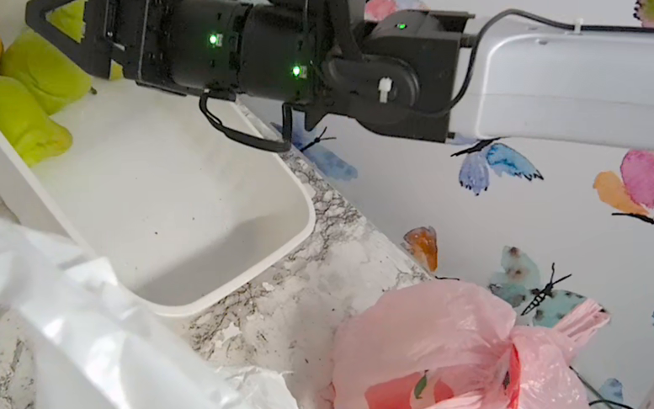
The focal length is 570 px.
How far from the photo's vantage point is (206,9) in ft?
1.133

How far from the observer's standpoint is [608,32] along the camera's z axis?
0.303 metres

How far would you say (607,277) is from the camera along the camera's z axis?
0.754 metres

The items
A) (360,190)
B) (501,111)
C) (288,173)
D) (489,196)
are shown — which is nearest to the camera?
(501,111)

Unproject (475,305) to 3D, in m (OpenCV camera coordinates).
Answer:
(0.115, 0.076, 0.465)

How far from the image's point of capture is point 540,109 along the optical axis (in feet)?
0.999

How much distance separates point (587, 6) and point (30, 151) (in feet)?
1.872

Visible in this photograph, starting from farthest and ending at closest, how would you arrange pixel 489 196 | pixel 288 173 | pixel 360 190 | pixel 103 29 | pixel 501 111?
pixel 360 190
pixel 489 196
pixel 288 173
pixel 103 29
pixel 501 111

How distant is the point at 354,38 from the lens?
12.55 inches

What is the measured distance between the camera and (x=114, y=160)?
0.531 meters

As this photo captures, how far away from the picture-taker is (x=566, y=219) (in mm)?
741

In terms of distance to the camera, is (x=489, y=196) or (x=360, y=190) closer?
(x=489, y=196)

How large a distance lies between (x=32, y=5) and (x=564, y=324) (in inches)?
19.17

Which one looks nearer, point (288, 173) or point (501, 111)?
point (501, 111)

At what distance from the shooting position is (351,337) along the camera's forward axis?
1.724 ft

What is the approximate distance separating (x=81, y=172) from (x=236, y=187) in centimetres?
16.9

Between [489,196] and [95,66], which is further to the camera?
[489,196]

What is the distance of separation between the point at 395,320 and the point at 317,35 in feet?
0.843

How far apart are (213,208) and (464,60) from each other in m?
0.340

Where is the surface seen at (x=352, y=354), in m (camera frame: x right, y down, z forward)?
(0.020, 0.128, 0.511)

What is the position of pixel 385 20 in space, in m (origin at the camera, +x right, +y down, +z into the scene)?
(0.032, -0.100, 0.343)

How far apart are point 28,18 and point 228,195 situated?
0.287m

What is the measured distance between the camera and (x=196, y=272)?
0.506 meters
